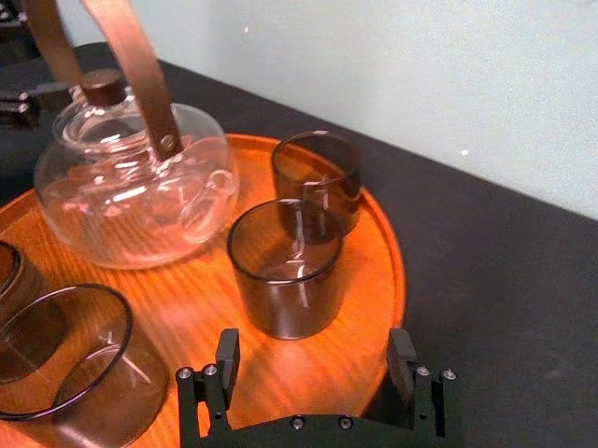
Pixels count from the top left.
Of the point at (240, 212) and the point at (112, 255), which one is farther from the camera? The point at (240, 212).
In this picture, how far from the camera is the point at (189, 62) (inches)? 23.3 inches.
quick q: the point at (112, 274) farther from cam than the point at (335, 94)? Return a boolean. False
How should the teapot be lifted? Gently, by its overhead handle.
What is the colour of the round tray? The round tray is orange.
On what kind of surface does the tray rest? A flat black surface.
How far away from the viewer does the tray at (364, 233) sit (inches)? 11.5 inches.
